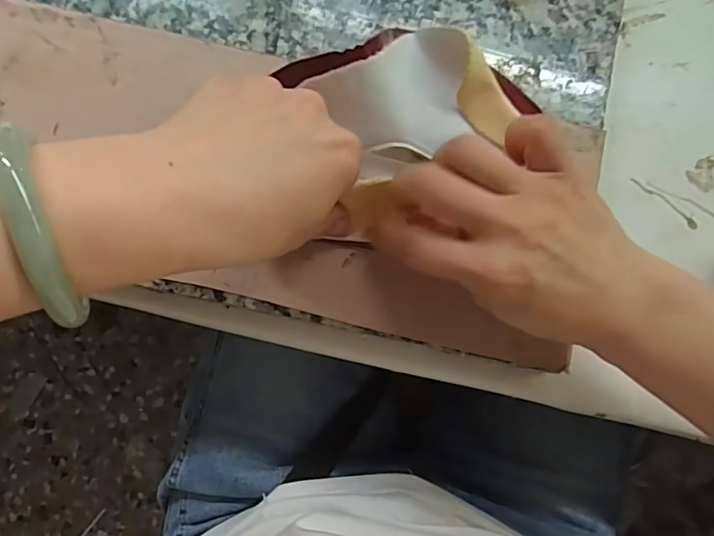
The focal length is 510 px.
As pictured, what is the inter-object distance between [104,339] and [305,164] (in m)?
0.94

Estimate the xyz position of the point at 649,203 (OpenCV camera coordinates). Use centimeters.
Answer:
(18.7, -4.1, 33.5)

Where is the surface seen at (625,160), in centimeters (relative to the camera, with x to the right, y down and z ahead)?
(17.6, -6.9, 34.3)

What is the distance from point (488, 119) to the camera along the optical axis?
28.2 cm

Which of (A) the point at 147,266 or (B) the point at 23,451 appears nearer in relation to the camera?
(A) the point at 147,266

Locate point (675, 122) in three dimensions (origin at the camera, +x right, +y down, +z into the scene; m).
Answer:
(0.208, -0.094, 0.344)

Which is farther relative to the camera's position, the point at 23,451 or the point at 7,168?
the point at 23,451

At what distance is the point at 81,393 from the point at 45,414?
7.8 cm

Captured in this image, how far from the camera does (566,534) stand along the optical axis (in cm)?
38.0

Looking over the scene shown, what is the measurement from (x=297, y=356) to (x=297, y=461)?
81 mm

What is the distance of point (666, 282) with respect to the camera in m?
0.24

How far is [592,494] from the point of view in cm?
39.2

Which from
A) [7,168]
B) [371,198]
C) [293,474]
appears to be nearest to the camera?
[7,168]

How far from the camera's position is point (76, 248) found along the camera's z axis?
0.512ft

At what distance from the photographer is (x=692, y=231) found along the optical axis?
12.99 inches

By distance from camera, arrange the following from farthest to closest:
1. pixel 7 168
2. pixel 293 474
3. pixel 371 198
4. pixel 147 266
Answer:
pixel 293 474 > pixel 371 198 > pixel 147 266 > pixel 7 168

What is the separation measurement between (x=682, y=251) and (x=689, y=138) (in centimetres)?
7.8

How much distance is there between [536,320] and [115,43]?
289mm

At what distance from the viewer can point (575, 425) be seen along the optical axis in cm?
39.6

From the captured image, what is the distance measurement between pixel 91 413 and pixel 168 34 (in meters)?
0.88

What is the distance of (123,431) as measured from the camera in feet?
3.21

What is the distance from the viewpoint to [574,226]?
0.763ft

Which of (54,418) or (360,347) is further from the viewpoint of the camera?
(54,418)
